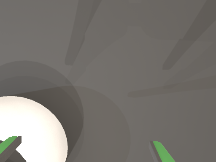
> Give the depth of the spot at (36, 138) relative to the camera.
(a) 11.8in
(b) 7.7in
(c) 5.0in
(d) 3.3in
c
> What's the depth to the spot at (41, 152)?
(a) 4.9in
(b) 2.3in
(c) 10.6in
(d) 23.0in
a
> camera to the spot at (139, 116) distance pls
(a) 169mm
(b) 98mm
a
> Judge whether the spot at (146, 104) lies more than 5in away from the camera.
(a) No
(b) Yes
b
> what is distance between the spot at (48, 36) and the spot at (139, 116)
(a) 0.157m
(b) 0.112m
b
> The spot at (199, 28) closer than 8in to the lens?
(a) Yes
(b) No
a
